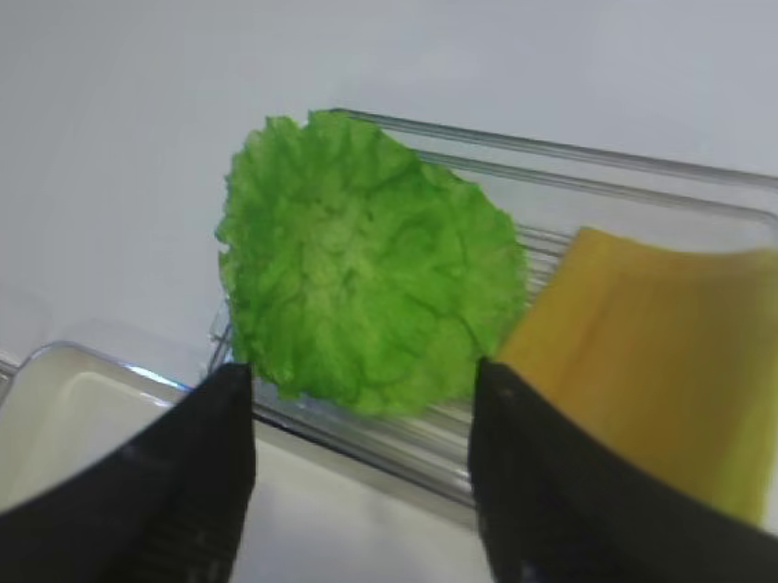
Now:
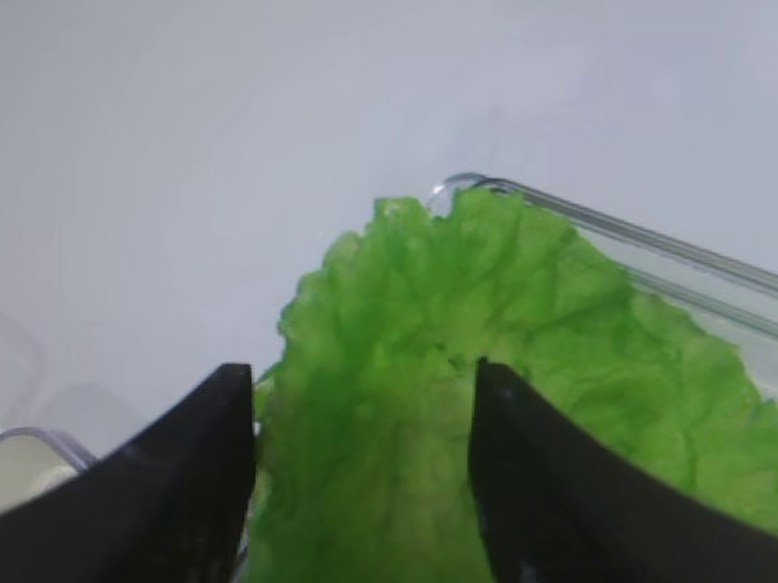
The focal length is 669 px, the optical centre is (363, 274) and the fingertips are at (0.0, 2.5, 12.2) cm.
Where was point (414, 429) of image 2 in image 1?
[309, 246]
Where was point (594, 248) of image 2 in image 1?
[394, 140]
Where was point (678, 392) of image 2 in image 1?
[452, 214]
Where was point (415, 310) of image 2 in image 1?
[298, 177]
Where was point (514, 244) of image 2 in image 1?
[349, 140]
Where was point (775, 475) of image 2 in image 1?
[507, 248]
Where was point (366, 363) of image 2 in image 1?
[275, 205]
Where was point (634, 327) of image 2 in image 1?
[424, 183]
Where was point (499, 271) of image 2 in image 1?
[343, 156]
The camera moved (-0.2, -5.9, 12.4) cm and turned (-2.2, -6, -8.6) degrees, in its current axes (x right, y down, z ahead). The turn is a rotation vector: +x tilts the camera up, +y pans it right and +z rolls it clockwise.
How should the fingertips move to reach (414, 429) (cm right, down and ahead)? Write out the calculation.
Match in image 1: (309, 246)
Lens distortion: small
Corrected for the turn = (309, 246) rotated by (2.2, 6, 8.6) degrees = (386, 218)
Shift in y = 218 − 429 = -211 px
Pixels from centre = 218 − 274 = -56 px
Depth = (focal length × move down − pixels from centre × move ahead) ÷ shift = (669 × (-5.9) − (-56) × 12.4) ÷ (-211) = (-3947.1 − (-694.4)) ÷ (-211) = -3252.7 ÷ (-211) = 15.4 cm
Right of the camera = (x − centre x) × depth ÷ focal length = (414 − 363) × 15.4 ÷ 669 = 1.2 cm
Down from the camera = (y − centre y) × depth ÷ focal length = (429 − 274) × 15.4 ÷ 669 = 3.6 cm
From the fingertips = (right, down, depth) − fingertips = (1.2, 3.6, 15.4) − (0.0, 2.5, 12.2) = (1.2, 1.1, 3.2) cm
Between the fingers? no
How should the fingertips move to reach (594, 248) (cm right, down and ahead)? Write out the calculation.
Match in image 1: (394, 140)
Lens distortion: small
Corrected for the turn = (394, 140) rotated by (2.2, 6, 8.6) degrees = (487, 123)
Shift in y = 123 − 248 = -125 px
Pixels from centre = 123 − 274 = -151 px
Depth = (focal length × move down − pixels from centre × move ahead) ÷ shift = (669 × (-5.9) − (-151) × 12.4) ÷ (-125) = (-3947.1 − (-1872.4)) ÷ (-125) = -2074.7 ÷ (-125) = 16.6 cm
Right of the camera = (x − centre x) × depth ÷ focal length = (594 − 363) × 16.6 ÷ 669 = 5.7 cm
Down from the camera = (y − centre y) × depth ÷ focal length = (248 − 274) × 16.6 ÷ 669 = -0.6 cm
From the fingertips = (right, down, depth) − fingertips = (5.7, -0.6, 16.6) − (0.0, 2.5, 12.2) = (5.7, -3.1, 4.4) cm
Between the fingers? no
